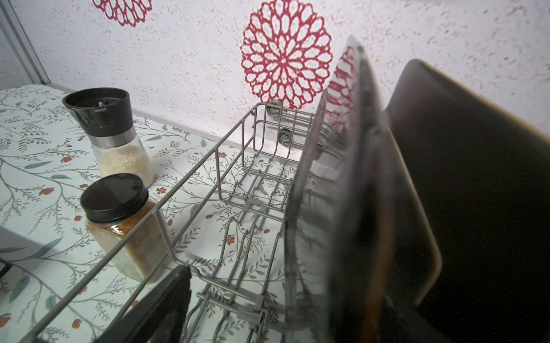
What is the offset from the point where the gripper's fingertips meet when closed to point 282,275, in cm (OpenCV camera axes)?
(1.3, 6.8, 12.8)

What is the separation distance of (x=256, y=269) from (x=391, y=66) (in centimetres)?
33.8

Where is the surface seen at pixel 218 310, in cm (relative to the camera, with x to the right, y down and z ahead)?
(-5.4, 13.4, 19.0)

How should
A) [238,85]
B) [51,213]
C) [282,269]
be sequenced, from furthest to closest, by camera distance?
[238,85] > [51,213] > [282,269]

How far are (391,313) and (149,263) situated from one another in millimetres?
203

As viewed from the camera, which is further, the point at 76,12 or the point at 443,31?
the point at 76,12

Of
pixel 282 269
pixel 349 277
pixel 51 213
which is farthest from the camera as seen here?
pixel 51 213

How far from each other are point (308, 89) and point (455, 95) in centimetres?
28.4

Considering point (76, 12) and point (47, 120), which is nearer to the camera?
point (47, 120)

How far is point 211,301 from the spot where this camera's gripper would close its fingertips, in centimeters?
14.1

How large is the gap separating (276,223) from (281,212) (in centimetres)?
2.2

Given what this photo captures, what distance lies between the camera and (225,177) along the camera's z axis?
0.340 metres

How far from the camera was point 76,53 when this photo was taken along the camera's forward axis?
0.500m

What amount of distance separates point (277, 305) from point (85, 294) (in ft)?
0.627

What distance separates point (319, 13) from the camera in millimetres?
295

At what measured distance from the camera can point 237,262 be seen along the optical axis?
8.86 inches

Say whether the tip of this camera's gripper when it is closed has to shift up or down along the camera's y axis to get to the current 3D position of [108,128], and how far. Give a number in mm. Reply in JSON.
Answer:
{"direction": "up", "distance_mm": 93}

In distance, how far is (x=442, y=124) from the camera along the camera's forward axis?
0.325ft

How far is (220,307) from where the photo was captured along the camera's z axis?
7.56 inches

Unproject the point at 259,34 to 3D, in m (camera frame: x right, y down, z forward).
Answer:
(-0.023, -0.219, 0.339)

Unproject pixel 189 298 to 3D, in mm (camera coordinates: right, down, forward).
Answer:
(-42, 62, 96)

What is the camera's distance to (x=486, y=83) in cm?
27.2

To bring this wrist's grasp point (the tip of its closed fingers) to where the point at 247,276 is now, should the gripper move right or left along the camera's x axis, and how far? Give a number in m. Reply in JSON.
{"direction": "left", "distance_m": 0.027}

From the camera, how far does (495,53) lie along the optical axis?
0.254m

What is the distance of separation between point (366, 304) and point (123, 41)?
24.03 inches

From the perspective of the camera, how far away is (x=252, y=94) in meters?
0.402

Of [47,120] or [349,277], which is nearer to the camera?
[349,277]
